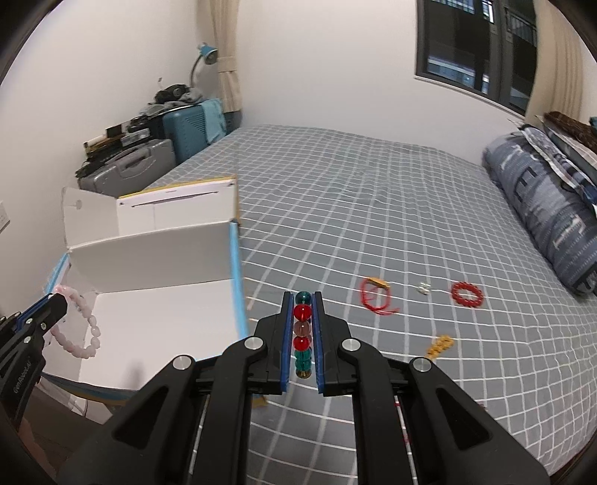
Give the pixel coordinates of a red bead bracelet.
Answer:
(467, 294)

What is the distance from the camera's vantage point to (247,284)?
38.8cm

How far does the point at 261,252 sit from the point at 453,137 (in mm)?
1155

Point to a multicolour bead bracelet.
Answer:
(302, 328)

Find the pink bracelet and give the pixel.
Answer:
(89, 335)

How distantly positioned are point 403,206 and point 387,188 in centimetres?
11.8

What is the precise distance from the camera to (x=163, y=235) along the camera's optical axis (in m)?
0.300

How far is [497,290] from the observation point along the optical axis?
0.375 m

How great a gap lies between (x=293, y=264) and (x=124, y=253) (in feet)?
1.016

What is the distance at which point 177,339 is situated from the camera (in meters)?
0.288

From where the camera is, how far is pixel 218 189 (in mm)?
528

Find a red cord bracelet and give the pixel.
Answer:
(375, 296)

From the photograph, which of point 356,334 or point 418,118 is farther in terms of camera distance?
point 418,118

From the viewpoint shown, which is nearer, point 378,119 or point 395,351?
point 395,351

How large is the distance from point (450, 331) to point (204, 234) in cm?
42.7

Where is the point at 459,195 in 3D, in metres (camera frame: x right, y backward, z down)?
(0.616, -0.755, -0.188)

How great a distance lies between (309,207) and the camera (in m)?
0.620

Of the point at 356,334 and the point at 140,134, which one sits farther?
the point at 140,134

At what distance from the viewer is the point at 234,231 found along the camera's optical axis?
1.012 feet

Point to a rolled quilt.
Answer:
(540,208)

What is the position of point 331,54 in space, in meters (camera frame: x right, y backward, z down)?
(0.139, -0.880, -0.963)

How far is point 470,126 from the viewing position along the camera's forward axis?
0.859 m

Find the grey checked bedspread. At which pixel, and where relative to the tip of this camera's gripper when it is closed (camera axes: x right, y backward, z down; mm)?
[373,194], offset (220, -578, -192)
